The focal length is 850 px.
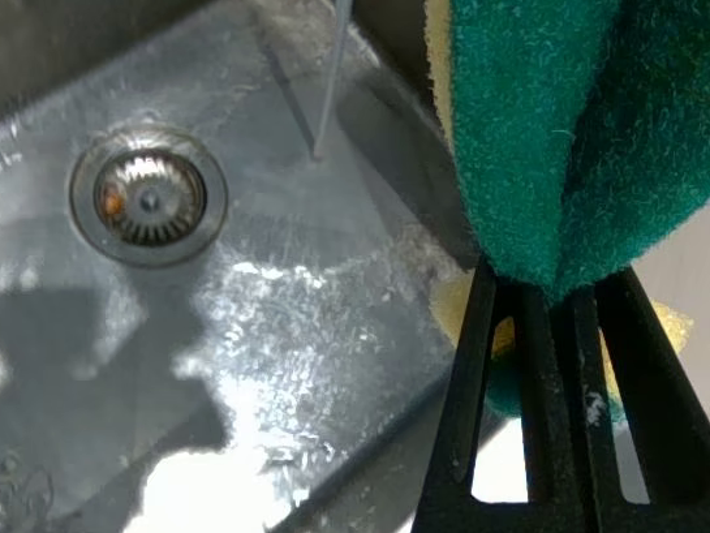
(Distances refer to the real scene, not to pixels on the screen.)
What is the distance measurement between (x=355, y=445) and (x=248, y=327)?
0.122 meters

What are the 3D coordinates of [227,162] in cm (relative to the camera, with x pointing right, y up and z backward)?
(-10.0, 8.4, -70.7)

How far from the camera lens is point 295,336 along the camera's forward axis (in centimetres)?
67.7

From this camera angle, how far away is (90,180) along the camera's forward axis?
682 millimetres

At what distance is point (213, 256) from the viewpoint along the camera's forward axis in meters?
0.684

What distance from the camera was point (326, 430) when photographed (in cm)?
66.1

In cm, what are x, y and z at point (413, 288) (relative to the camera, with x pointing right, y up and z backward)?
(5.0, -1.8, -70.4)

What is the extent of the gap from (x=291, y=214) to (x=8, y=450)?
0.265 m

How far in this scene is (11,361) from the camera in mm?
636

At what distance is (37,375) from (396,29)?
15.06 inches

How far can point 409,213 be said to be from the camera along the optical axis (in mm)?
722

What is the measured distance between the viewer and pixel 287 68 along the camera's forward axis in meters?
0.736

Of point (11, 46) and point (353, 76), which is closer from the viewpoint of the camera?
point (11, 46)

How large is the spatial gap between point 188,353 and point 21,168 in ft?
0.607

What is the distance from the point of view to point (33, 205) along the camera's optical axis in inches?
26.29
